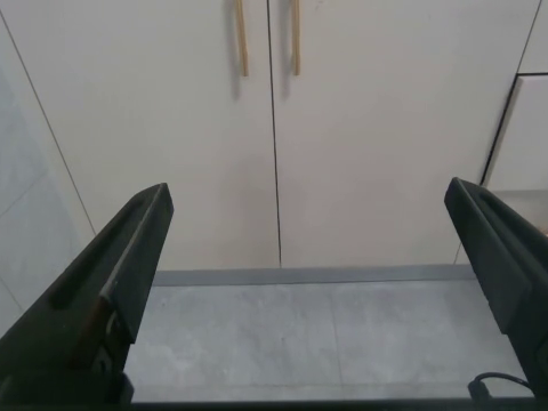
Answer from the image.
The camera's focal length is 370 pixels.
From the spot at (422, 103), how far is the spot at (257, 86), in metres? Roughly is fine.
0.30 metres
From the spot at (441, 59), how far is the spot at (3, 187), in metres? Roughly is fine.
0.74 metres
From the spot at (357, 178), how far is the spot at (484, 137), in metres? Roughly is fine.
0.25 metres
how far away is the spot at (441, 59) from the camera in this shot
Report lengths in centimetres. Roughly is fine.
61 centimetres
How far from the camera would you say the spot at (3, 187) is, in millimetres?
598 millimetres
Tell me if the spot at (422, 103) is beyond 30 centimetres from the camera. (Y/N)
Y
